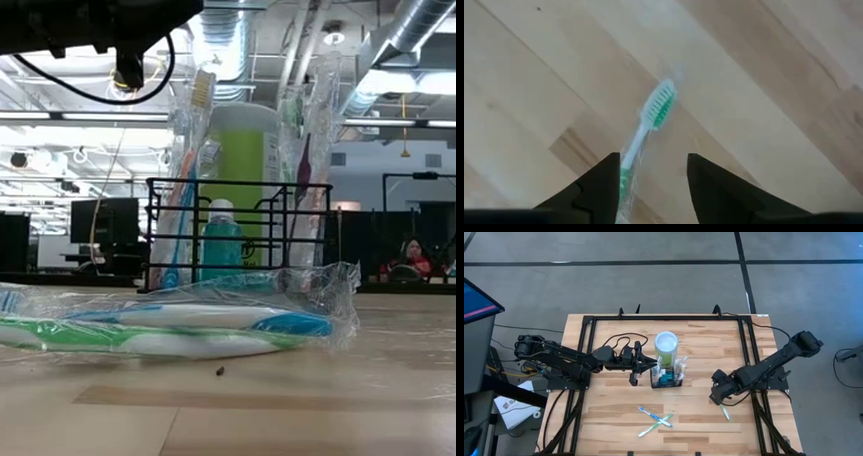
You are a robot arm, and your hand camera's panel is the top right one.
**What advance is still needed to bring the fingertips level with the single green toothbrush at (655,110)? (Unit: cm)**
~5.1 centimetres

